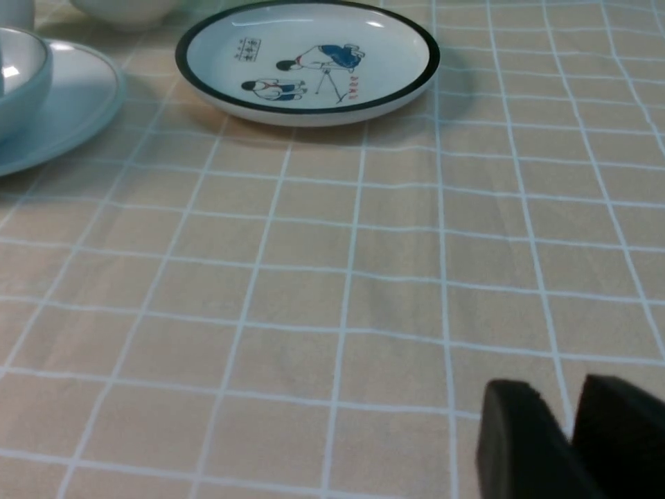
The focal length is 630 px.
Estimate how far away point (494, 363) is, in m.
0.285
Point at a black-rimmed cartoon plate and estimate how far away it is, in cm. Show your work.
Pixel: (299, 63)
Endpoints: (176, 63), (438, 63)
Size in pixels = 438 - 176 = 262 px
Actual size: about 18.7 cm
Distance = focal length * actual size / size in pixels = 630 * 18.7 / 262 = 45.0 cm
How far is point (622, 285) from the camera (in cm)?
32.3
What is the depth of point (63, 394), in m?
0.269
